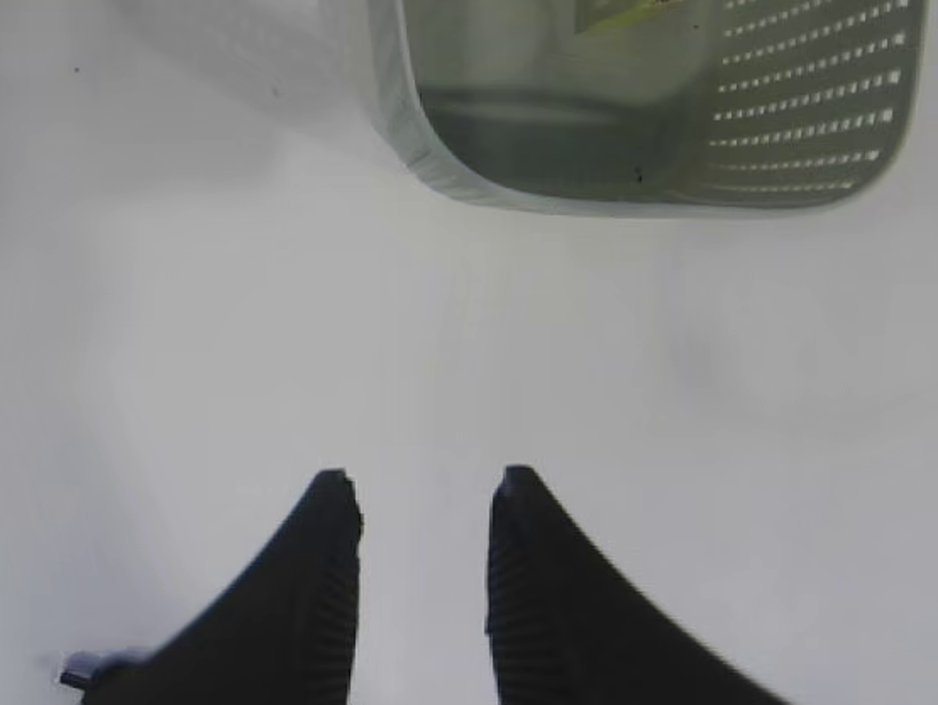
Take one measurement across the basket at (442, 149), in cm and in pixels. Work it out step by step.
Physical size ~ 17.3 cm
Opposite edges: (361, 80), (916, 80)
Apparent size = 916 - 361 = 555 px
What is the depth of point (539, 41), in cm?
30.9
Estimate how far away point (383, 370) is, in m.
0.298
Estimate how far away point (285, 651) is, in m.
0.073
